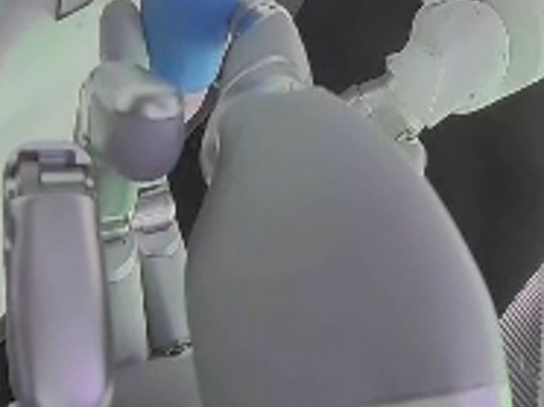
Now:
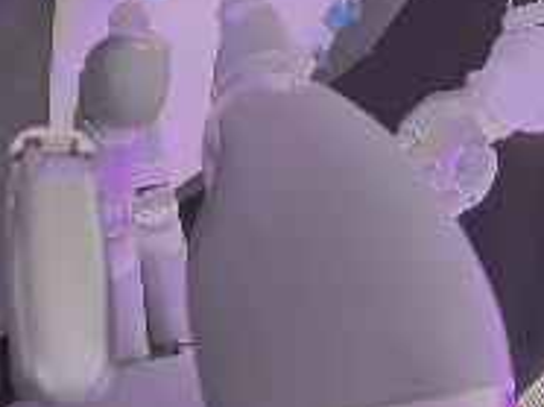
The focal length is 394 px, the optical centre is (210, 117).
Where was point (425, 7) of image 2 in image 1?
out of view
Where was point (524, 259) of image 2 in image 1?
[474, 207]
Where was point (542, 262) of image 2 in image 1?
[492, 207]
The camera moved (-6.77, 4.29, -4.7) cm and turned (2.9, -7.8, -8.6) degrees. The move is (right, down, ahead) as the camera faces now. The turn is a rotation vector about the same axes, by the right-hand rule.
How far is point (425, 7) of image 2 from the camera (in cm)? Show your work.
Match in image 1: out of view, so can't triangulate
Depth ≈ 73.8 cm
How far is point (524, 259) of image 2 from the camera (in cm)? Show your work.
Match in image 1: (474, 207)
Lens distortion: too large to triangulate
Depth ≈ 84.5 cm
